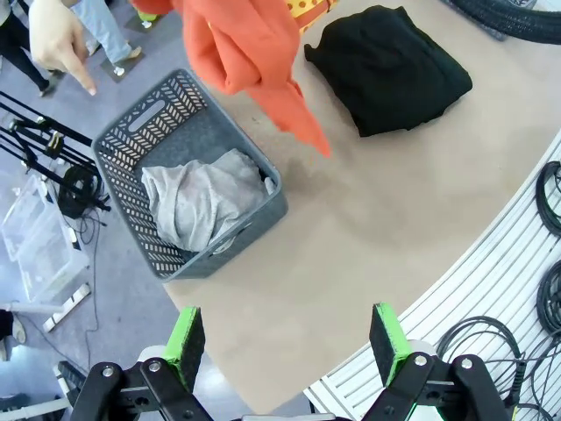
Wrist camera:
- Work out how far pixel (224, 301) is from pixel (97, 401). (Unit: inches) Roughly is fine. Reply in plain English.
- Taking depth into account, pixel (224, 301) and pixel (97, 401) are 18 inches apart.
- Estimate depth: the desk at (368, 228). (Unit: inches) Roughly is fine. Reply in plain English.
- The desk at (368, 228) sits 19 inches from the camera.
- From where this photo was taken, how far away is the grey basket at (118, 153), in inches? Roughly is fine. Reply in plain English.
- The grey basket at (118, 153) has a depth from the camera of 22 inches.
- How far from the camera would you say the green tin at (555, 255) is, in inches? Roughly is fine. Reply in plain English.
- This photo doesn't show any green tin.
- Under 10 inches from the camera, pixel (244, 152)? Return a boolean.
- False
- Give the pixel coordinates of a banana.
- I'd need a view that shows the banana, and this one doesn't.
